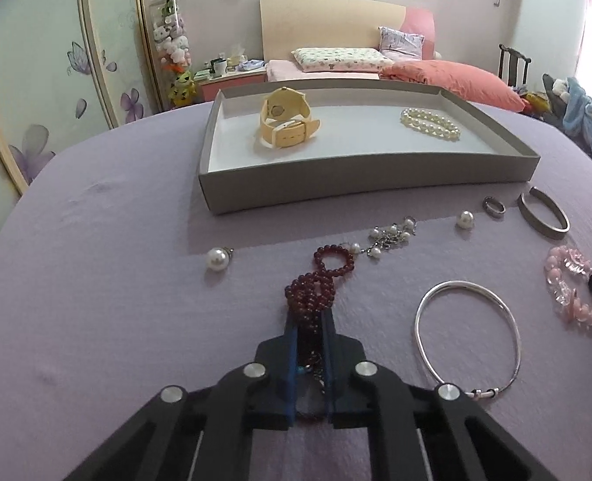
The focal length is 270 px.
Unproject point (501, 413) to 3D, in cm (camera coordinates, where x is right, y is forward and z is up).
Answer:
(10.2, 8.3, -8.6)

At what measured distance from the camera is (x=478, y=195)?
0.19m

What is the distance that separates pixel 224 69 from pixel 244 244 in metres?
1.93

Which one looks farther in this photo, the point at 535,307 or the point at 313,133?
the point at 313,133

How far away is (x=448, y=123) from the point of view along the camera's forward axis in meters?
0.28

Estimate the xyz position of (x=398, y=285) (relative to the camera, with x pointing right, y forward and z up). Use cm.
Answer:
(5.7, 14.0, -2.4)

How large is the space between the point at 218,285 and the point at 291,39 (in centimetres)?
215.3

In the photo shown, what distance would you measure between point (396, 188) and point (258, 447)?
0.631 ft

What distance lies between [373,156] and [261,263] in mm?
99

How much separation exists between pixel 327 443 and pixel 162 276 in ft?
0.42

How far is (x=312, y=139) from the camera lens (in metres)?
0.25

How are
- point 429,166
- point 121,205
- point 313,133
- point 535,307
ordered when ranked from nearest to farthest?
point 535,307
point 429,166
point 121,205
point 313,133

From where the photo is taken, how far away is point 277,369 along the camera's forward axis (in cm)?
7.9

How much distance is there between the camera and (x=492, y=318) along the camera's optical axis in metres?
0.12

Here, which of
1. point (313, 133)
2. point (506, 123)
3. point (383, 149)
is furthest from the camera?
point (506, 123)

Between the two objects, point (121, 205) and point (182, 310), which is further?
point (121, 205)

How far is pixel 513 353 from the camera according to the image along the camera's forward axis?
10.3 centimetres

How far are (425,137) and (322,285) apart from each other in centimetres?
22.5

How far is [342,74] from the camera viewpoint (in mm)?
1464

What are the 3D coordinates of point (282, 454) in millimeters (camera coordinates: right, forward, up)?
(-7, 86, -89)

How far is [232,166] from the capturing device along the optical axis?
0.22 m

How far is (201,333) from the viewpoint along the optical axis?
0.12 metres

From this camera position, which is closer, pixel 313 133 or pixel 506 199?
pixel 506 199
